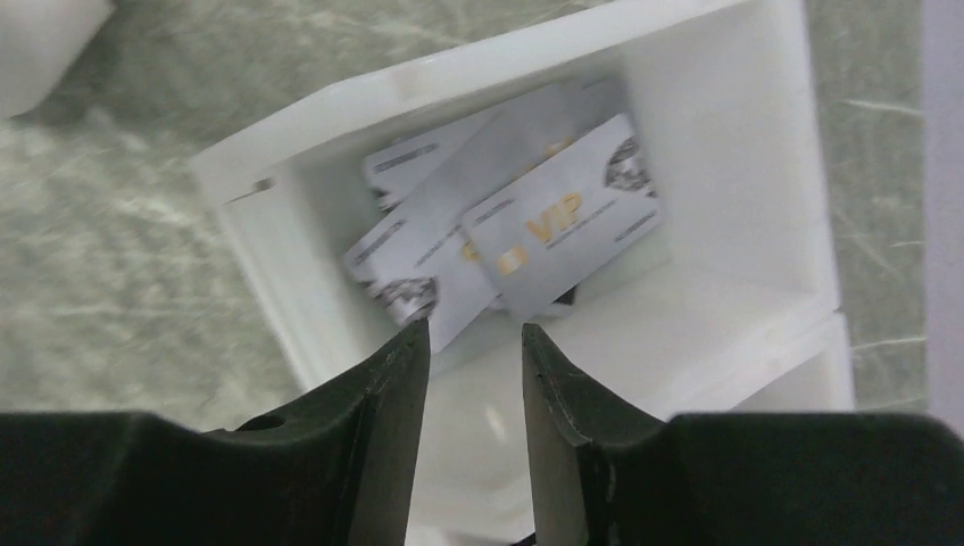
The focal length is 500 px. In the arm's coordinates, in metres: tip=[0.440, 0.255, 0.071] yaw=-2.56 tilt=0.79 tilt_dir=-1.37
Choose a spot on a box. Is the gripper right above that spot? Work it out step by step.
Box: at (729, 320)
Spot straight below the gripper: (434, 300)
Error right in the picture ≈ 0.095 m
Error up in the picture ≈ -0.004 m
Picture right, in the arm's axes = (cos(yaw), sin(yaw)) = (cos(-2.56), sin(-2.56)) = (-0.836, -0.549)
Picture up, in the arm's axes = (-sin(yaw), cos(yaw)) = (0.549, -0.836)
Move = error right × picture right + error up × picture up = 0.095 × (-0.836, -0.549) + (-0.004) × (0.549, -0.836) = (-0.082, -0.049) m
New position = tip + move = (0.440, 0.255) + (-0.082, -0.049) = (0.358, 0.206) m
Distance to move = √((-0.082)² + (-0.049)²) = 0.096 m
Lined up (within 0.02 m)? 0.096 ≥ 0.02, so no
